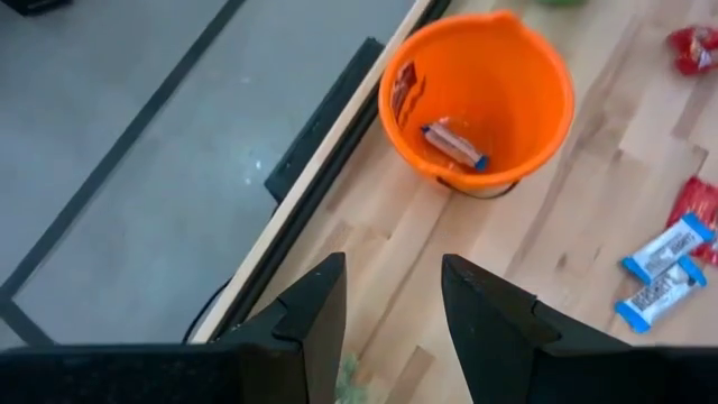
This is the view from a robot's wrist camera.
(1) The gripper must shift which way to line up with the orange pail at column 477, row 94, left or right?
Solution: right
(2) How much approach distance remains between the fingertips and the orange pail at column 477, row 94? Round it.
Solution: 0.34 m
